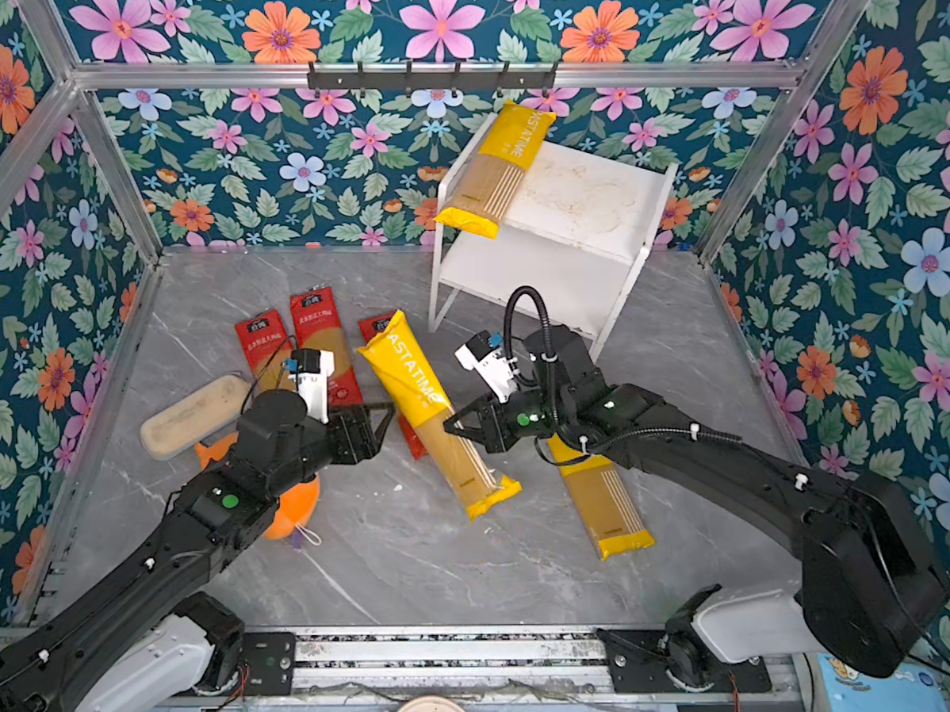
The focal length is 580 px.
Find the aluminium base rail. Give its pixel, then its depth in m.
(344, 659), 0.773 m
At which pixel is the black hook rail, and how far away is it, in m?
(360, 81), 0.941 m
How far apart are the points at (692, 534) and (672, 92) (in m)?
0.716
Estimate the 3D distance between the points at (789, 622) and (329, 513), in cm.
58.7
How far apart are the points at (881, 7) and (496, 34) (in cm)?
53.8
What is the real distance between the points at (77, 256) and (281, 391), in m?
0.624
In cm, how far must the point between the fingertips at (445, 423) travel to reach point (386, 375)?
10.8
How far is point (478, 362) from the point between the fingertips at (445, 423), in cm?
11.3
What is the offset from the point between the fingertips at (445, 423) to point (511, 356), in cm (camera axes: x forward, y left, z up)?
-6.0, -8.0, 9.9
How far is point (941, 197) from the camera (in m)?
0.732
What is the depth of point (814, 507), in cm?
45.6
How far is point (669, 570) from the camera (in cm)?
83.9
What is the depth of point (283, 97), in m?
0.999
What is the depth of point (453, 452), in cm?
79.7
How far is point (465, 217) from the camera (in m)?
0.781
